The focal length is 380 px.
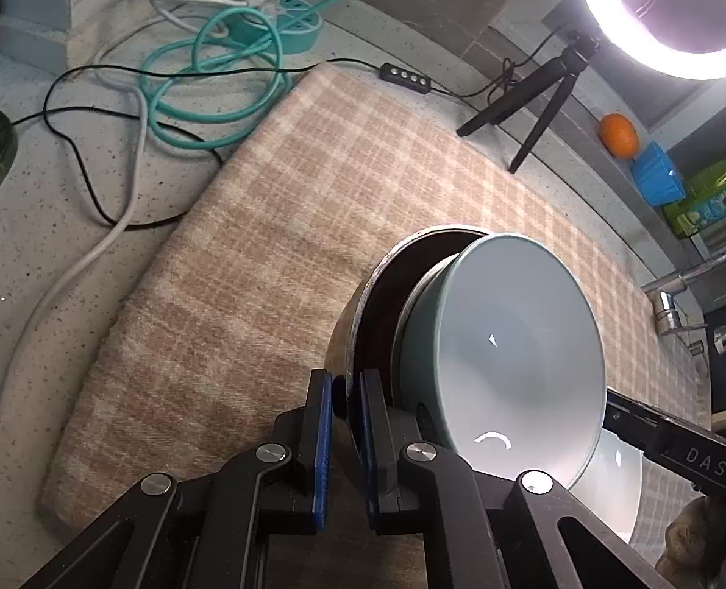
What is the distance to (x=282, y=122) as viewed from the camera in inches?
10.30

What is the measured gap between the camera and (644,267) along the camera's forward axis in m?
0.58

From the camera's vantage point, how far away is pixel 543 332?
158 mm

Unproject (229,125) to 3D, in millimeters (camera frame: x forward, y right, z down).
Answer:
(281, -113, -144)

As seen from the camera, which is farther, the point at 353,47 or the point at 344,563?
the point at 353,47

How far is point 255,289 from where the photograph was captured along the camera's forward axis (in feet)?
0.70

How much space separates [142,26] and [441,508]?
18.06 inches

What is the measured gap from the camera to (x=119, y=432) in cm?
15.5

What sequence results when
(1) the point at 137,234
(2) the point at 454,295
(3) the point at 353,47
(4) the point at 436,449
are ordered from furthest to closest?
1. (3) the point at 353,47
2. (1) the point at 137,234
3. (2) the point at 454,295
4. (4) the point at 436,449

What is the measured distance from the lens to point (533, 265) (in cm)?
15.1

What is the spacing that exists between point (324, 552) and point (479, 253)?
18.3cm

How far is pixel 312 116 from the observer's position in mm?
282

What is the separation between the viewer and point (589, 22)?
0.39 m

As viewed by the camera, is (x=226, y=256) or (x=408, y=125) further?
(x=408, y=125)

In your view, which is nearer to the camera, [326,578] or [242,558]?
[242,558]

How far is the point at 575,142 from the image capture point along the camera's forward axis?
46.2 centimetres

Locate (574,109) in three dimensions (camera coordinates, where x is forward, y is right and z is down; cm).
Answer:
(46.3, 33.3, -28.2)

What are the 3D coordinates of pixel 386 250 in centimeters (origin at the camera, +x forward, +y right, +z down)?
(26.4, 1.6, -3.1)

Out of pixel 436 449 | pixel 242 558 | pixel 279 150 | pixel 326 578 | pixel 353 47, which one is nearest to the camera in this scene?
pixel 242 558

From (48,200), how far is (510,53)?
22.70 inches

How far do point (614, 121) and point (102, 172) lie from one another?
25.18 inches

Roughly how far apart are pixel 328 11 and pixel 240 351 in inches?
17.65

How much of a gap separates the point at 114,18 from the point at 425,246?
1.199 feet
